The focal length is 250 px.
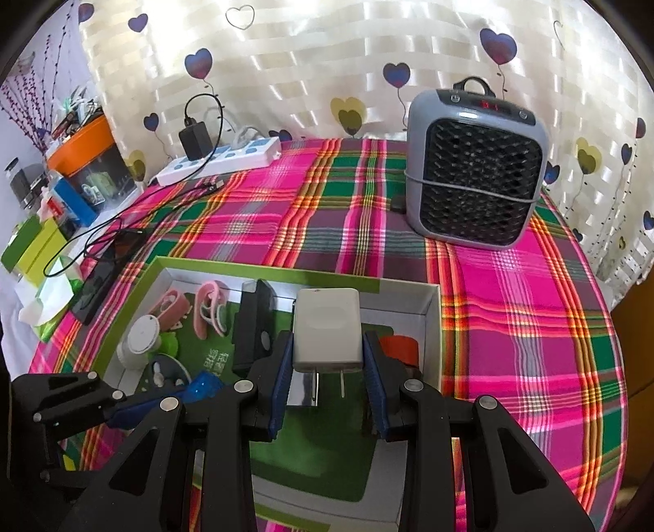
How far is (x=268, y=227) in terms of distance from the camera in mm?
252

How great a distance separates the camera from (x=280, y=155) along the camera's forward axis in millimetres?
378

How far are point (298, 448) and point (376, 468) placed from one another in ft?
0.154

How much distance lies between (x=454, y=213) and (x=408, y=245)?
0.050m

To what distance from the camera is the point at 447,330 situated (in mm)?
156

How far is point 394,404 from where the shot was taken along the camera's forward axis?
0.071 metres

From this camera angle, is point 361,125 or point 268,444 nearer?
point 268,444

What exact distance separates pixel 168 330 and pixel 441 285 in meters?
0.228

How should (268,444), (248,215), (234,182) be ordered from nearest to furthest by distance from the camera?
1. (268,444)
2. (248,215)
3. (234,182)

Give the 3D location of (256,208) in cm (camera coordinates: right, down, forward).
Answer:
(-8.0, -7.8, 28.0)

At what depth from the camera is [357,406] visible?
0.439 feet

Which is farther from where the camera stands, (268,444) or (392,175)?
(392,175)

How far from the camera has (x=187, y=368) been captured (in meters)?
0.160

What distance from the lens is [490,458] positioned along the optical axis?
4.1 centimetres

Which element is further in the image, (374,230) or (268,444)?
(374,230)

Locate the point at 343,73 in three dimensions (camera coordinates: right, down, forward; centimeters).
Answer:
(2.8, -31.6, 30.3)

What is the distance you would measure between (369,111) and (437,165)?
0.274 meters

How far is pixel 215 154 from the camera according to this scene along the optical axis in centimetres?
37.9

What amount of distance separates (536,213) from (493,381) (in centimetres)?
23.8

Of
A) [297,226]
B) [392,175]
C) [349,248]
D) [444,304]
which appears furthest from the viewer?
[392,175]

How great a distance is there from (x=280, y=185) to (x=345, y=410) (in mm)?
275

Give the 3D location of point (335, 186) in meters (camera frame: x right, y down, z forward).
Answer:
(0.013, -0.106, 0.292)

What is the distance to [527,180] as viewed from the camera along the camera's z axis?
130mm
